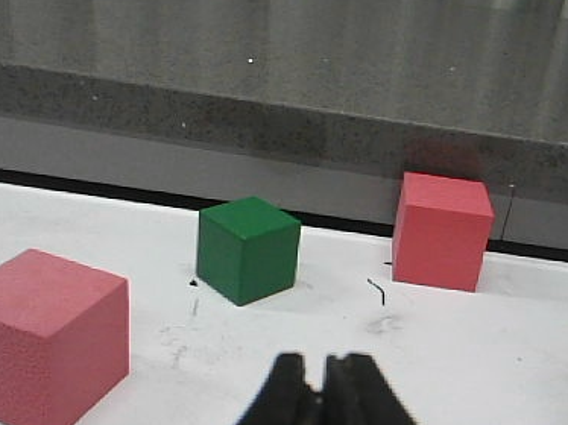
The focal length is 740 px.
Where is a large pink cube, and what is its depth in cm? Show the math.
Position in the image: (35, 331)
Endpoints: (6, 423), (59, 258)
Apparent size = sqrt((59 - 6)**2 + (423 - 258)**2) = 173 px
Actual size ~ 8.1 cm
Depth = focal length * actual size / apparent size = 740 * 8.1 / 173 = 34.6 cm
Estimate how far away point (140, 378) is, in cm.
39.2
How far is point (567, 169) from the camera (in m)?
0.547
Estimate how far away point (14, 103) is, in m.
0.560
